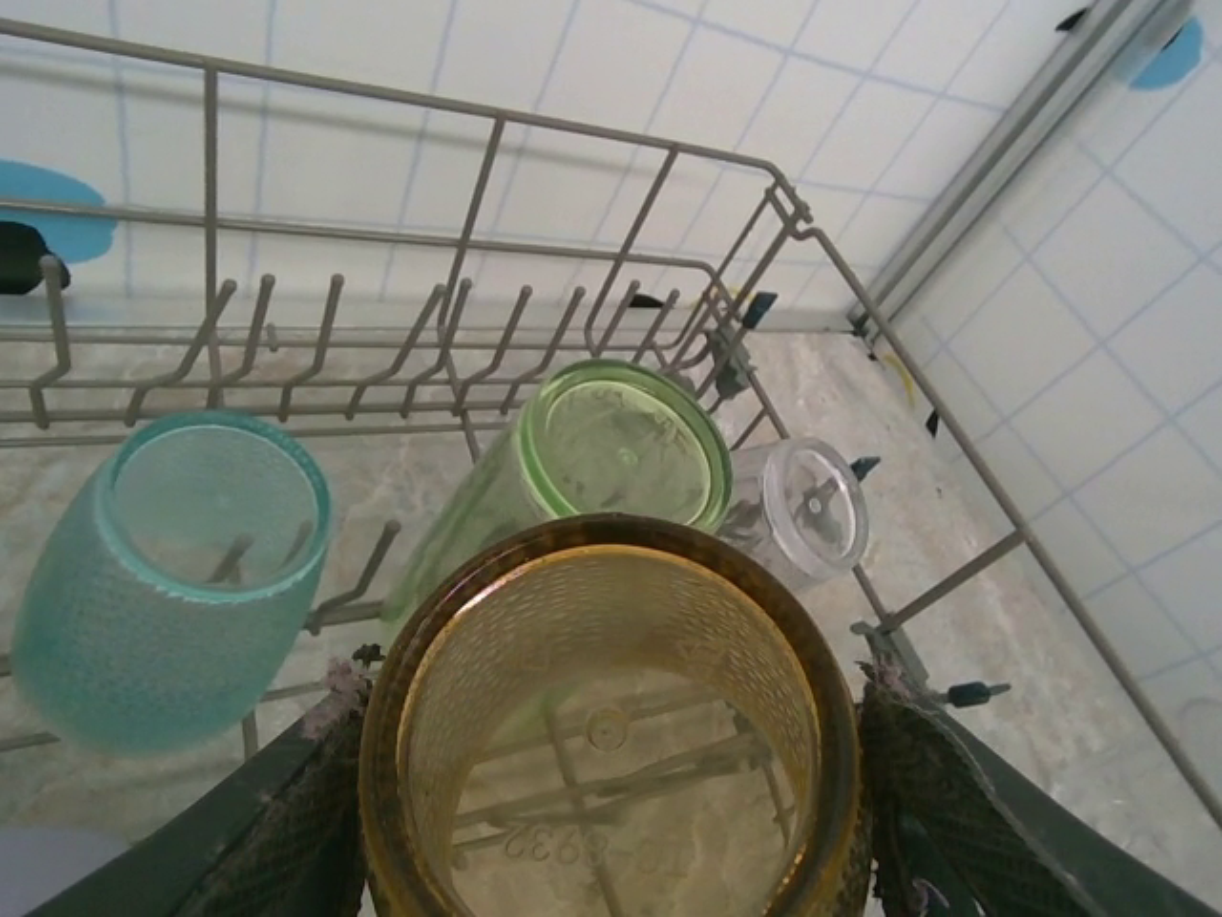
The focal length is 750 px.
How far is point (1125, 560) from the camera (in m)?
0.545
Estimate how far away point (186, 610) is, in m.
0.172
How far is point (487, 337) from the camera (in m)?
0.476
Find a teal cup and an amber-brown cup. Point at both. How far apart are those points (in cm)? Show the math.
Teal cup: pixel (170, 575), depth ≈ 16.9 cm
Amber-brown cup: pixel (611, 746), depth ≈ 10.0 cm
Difference in the image plane ≈ 10.1 cm
Depth difference = 16.9 − 10.0 = 6.9 cm
Distance = √(difference in the image plane² + depth difference²) = √(10.1² + 6.9²) = 12.2 cm
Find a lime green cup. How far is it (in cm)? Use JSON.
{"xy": [611, 451], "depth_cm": 19.6}
